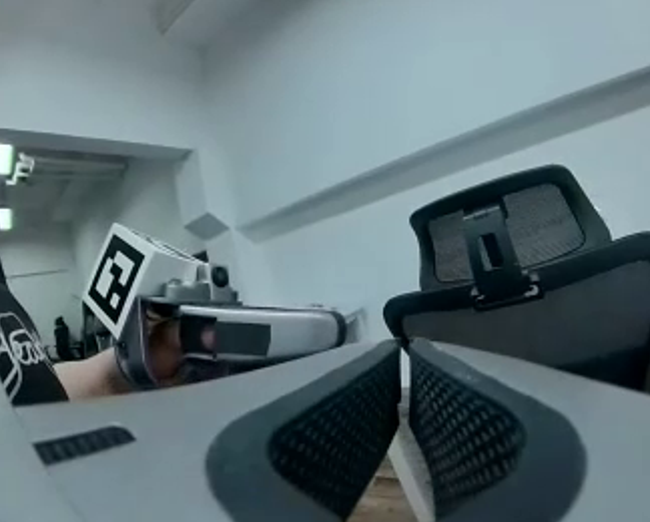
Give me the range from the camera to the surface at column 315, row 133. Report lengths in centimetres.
Somewhere near 160.7 centimetres.
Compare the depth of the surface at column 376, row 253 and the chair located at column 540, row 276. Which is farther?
The surface at column 376, row 253 is further away.
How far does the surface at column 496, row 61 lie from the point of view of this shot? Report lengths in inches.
Approximately 38.7 inches.
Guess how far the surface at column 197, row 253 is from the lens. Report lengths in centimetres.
250.8 centimetres from the camera.
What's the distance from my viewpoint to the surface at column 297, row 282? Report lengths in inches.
About 81.0 inches.
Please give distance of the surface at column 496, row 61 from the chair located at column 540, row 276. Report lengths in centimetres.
Approximately 117.5 centimetres.
